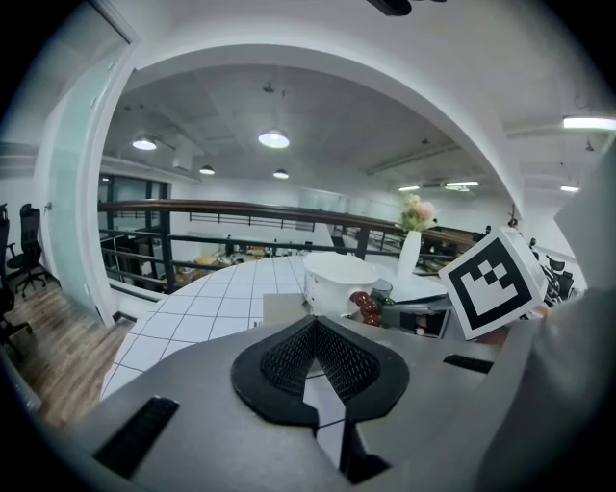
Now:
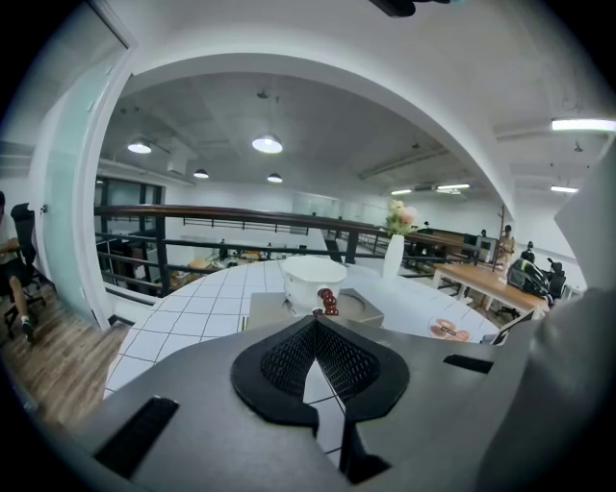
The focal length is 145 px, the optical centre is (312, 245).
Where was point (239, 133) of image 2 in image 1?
[245, 128]
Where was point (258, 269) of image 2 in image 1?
[267, 266]
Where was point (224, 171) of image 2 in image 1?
[230, 167]
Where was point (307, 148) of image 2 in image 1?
[314, 143]
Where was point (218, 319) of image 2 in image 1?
[226, 319]
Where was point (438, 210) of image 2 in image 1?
[447, 208]
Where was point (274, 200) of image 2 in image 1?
[280, 196]
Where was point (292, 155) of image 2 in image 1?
[299, 150]
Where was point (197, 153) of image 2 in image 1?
[203, 149]
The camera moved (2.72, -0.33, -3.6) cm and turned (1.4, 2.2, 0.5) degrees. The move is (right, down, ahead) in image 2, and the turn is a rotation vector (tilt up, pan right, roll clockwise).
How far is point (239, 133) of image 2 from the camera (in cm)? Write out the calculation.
Same point in image 1: (245, 128)
Lens distortion: too large to triangulate
Depth ≈ 294.9 cm
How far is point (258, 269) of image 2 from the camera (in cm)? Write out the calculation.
Same point in image 1: (267, 266)
Lens distortion: small
Corrected for the turn = (267, 266) rotated by (-1.4, -2.2, -0.5) degrees = (261, 270)
Shift in x = 261 − 258 = 3 px, too small to triangulate
Depth ≈ 54.0 cm
